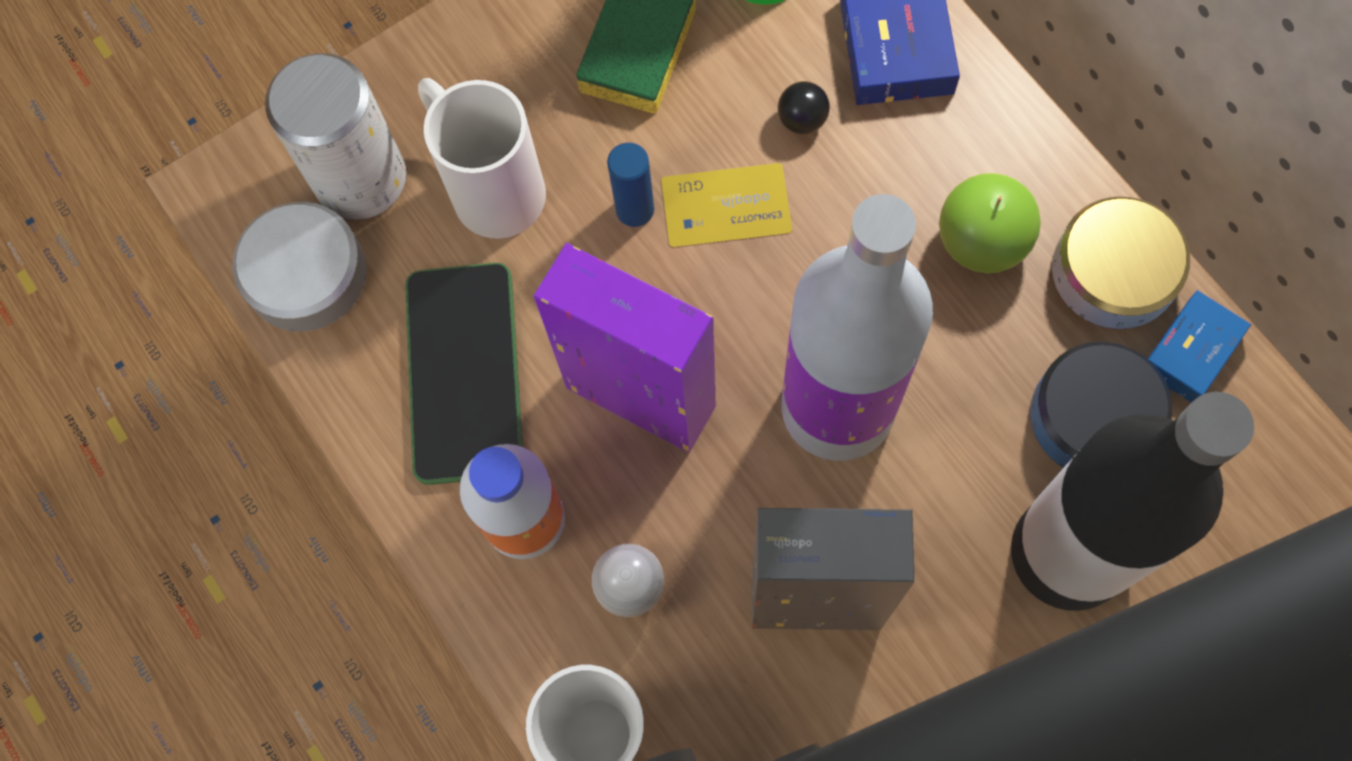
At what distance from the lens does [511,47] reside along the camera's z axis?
1.07 m

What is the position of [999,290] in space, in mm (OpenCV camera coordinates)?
(220, -62, 996)

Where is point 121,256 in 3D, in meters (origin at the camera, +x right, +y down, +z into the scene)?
(-0.686, -0.153, 1.806)

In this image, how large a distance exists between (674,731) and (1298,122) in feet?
1.92

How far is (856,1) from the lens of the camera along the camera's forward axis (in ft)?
3.40

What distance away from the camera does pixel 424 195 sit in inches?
40.64

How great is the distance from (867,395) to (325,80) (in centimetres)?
39.7

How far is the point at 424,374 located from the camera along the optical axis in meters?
0.98

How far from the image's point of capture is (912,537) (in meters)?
0.76

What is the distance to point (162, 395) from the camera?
1.75 m

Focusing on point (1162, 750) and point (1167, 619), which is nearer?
point (1162, 750)

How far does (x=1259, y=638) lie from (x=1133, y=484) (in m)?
0.33

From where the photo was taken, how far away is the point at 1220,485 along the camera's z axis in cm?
74.6

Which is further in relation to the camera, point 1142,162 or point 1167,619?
point 1142,162

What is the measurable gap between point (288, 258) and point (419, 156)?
124mm

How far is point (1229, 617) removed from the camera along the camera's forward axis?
407 millimetres

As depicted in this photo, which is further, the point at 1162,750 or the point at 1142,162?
the point at 1142,162

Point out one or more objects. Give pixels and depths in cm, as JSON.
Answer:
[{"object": "can", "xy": [336, 134], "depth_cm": 91.5}]
